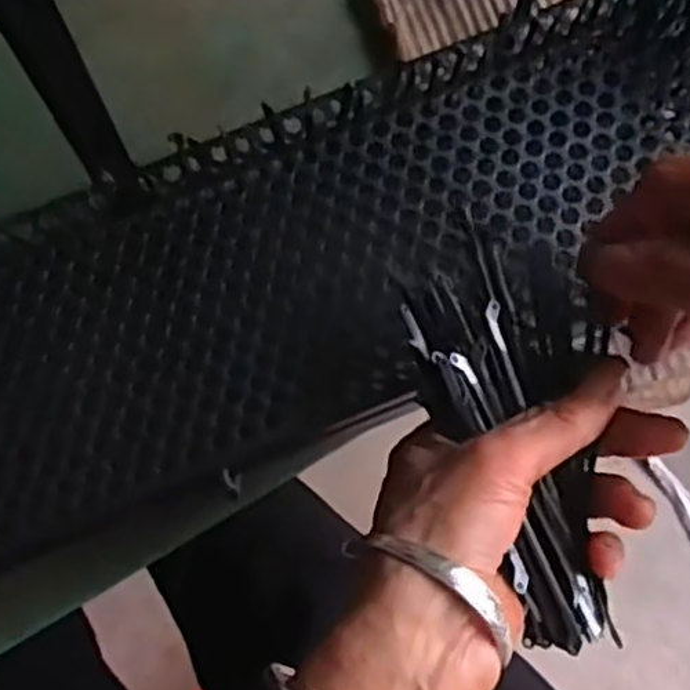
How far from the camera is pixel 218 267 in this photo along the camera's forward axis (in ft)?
1.247

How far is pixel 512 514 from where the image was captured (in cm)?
29.5

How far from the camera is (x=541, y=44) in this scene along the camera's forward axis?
0.406 m

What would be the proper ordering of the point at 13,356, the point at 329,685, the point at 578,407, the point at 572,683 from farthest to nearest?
the point at 572,683 > the point at 13,356 > the point at 578,407 > the point at 329,685

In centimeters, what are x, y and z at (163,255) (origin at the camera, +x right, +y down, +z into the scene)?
(-7.9, -3.9, 38.0)

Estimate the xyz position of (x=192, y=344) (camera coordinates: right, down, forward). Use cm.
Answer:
(-6.5, 0.0, 37.1)

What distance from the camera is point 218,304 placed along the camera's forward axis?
0.376m

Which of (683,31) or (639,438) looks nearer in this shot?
(639,438)

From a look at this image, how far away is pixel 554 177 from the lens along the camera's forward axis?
39.3 centimetres

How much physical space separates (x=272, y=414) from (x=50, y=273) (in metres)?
0.115

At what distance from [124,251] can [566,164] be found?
197 millimetres

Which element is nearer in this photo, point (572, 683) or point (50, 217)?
point (50, 217)

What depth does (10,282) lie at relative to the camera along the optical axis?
1.226 ft

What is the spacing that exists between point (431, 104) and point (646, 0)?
0.346 ft

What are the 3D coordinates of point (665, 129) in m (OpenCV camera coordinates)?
(0.140, -0.095, 0.399)

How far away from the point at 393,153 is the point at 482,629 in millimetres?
206

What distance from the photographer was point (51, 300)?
1.224 feet

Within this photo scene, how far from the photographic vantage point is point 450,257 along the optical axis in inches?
14.94

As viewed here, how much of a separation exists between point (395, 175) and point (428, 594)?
19.0 centimetres

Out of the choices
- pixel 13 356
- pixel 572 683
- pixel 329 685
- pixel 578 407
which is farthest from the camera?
pixel 572 683

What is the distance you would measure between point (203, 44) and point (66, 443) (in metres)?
0.257

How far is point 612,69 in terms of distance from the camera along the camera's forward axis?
1.324 ft

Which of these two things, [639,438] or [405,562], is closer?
[405,562]
